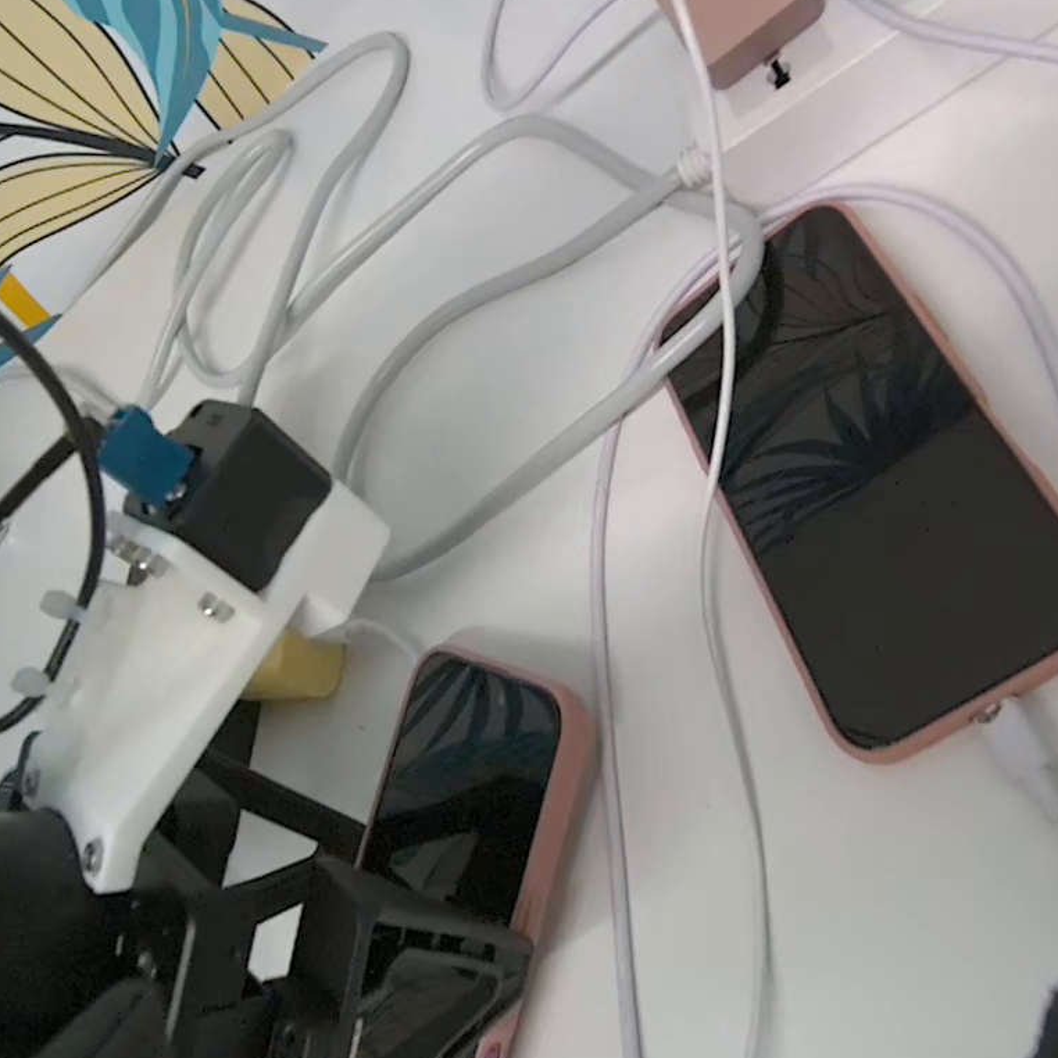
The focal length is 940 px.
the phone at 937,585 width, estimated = 0.071 m.
